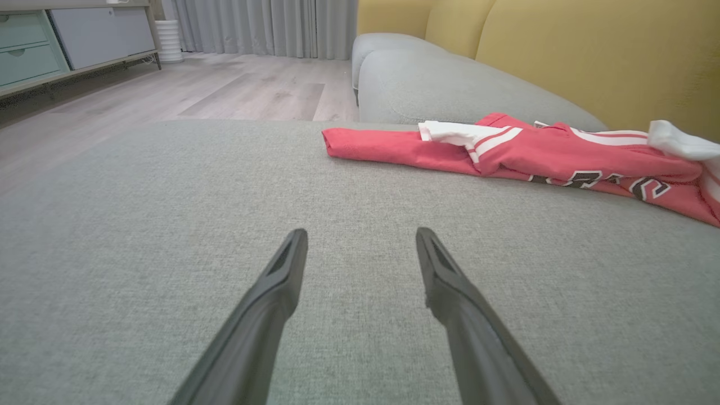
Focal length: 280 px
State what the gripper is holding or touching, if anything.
The gripper isn't holding anything; its two fingers are open and empty.
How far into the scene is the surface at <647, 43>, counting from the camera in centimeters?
59.5cm.
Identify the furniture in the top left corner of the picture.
It is a low cabinet with pale green drawers and a grey-white panel, standing on legs.
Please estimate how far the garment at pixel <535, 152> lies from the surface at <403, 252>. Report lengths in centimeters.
17.5cm.
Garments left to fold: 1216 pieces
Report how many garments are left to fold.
There are 1216 pieces left to fold.
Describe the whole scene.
Two dark gripper fingers reach over a grey fabric sofa seat with yellow backrest cushions. A red and white garment with lettering lies on the seat to the right. Behind it are a pale wood-look floor, a low cabinet and grey curtains.
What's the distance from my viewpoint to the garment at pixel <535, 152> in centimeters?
25.8cm.
